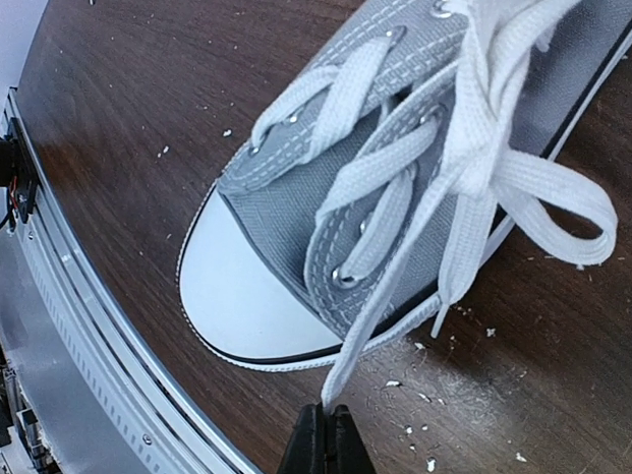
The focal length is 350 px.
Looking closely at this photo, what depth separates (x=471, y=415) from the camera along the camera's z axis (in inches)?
4.73

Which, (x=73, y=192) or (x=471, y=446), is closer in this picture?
(x=471, y=446)

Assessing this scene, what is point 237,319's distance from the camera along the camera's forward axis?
0.112m

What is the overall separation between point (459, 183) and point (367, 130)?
0.028 metres

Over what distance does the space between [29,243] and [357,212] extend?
44.4cm

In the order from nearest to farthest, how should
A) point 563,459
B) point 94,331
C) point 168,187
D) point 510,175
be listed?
point 510,175 < point 563,459 < point 168,187 < point 94,331

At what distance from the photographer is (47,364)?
1.138 ft

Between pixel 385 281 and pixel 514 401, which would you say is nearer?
pixel 385 281

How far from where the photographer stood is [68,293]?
0.902ft

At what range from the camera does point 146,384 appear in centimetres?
22.2

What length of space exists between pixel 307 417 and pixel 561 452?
11.7cm

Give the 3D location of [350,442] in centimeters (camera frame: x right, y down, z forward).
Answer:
(0.8, 4.8, 7.0)

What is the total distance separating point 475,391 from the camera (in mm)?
119

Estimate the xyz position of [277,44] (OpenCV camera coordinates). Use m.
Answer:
(-0.019, -0.094, 0.150)

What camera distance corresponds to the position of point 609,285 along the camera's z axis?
0.306 feet

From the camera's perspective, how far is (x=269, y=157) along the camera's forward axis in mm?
94

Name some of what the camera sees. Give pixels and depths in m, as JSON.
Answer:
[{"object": "shoe", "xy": [294, 212], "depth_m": 0.095}]

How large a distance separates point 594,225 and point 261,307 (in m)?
0.120
